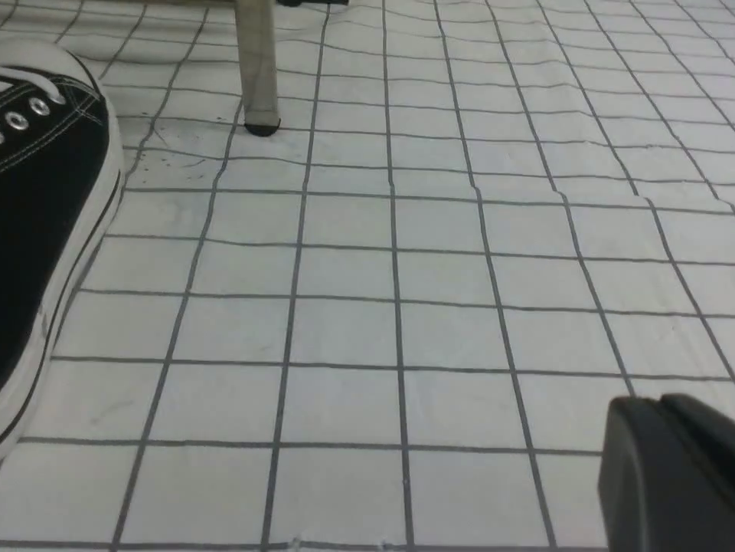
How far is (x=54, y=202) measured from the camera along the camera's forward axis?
0.997 feet

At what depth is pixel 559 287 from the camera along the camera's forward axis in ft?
1.10

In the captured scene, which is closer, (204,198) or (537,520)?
(537,520)

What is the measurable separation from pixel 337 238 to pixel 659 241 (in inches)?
6.73

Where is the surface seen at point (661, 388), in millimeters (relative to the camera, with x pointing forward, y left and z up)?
(289, -123, -47)

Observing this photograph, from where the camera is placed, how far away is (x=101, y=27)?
530 mm

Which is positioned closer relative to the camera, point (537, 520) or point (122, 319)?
point (537, 520)

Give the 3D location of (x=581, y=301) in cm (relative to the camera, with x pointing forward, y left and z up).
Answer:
(32.7, -10.1, -1.2)

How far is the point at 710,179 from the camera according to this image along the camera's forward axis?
418 millimetres

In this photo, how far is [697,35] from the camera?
594 millimetres

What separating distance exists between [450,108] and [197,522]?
32.5cm

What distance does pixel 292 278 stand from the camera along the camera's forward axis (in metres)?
0.33

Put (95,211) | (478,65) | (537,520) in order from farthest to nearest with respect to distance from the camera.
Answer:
(478,65) → (95,211) → (537,520)

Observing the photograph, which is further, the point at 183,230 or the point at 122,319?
the point at 183,230

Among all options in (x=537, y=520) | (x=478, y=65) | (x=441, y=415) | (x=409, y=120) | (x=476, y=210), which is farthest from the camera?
(x=478, y=65)

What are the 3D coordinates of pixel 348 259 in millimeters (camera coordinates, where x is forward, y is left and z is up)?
(342, 9, 8)

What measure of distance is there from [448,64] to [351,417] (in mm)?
335

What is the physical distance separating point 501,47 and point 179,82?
24.8 centimetres

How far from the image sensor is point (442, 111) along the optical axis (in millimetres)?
463

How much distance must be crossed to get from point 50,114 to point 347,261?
15.7 centimetres

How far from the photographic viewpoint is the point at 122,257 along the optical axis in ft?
1.09

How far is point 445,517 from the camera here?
23.9 cm

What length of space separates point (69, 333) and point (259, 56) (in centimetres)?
19.0
